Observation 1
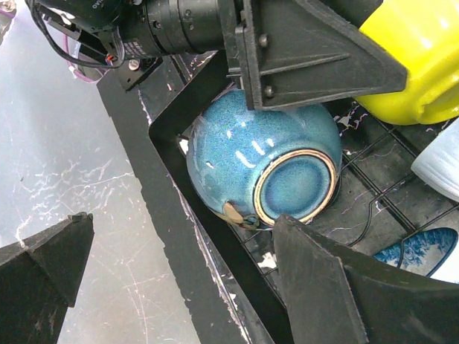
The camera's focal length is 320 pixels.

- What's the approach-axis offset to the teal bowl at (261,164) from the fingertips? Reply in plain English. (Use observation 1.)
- Along the gripper's pointing direction, the teal bowl at (261,164) lies ahead of the fingertips by 5.6 centimeters.
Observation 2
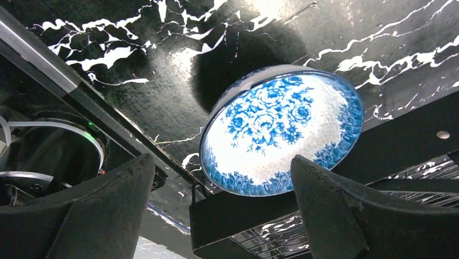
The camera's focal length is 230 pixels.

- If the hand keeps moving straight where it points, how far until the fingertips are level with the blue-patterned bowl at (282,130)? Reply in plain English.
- Ignoring sideways offset, the blue-patterned bowl at (282,130) is ahead of the fingertips along the approach axis by 5.6 centimeters.
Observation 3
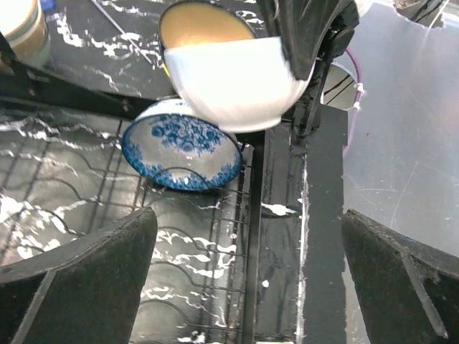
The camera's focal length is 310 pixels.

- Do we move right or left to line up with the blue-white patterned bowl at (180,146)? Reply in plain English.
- Aligning the TCP with the blue-white patterned bowl at (180,146) requires a shift to the left.
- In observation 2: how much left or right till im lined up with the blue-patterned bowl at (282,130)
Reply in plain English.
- The side-to-side move that centers the gripper on the blue-patterned bowl at (282,130) is 5.4 centimeters to the right.
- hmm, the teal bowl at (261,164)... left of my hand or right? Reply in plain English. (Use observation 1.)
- To grasp the teal bowl at (261,164), the jaws have to slide right.
